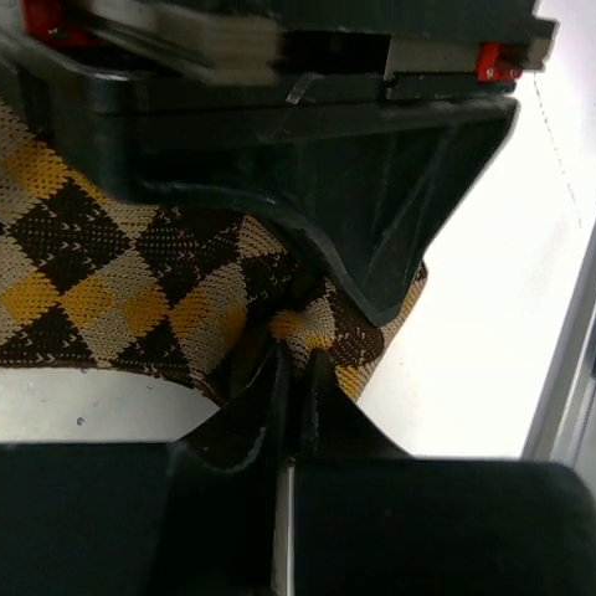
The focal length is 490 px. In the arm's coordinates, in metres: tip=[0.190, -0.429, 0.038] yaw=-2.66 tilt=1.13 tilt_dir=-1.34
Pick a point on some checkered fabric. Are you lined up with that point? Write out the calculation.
Checkered fabric: pixel (50, 273)
Spot straight below the gripper: (272, 363)
Error right in the image ≈ -0.072 m
Error up in the image ≈ 0.022 m
Image right, in the arm's axes = (cos(yaw), sin(yaw)) = (cos(-2.66), sin(-2.66)) = (-0.886, -0.463)
Image up, in the arm's axes = (-sin(yaw), cos(yaw)) = (0.463, -0.886)
Move = error right × image right + error up × image up = -0.072 × (-0.886, -0.463) + 0.022 × (0.463, -0.886) = (0.074, 0.014) m
Goal = tip + move = (0.190, -0.429) + (0.074, 0.014) = (0.264, -0.415) m
Length of the move = √(0.074² + 0.014²) = 0.075 m
Lined up (within 0.02 m)? 0.075 ≥ 0.02, so no
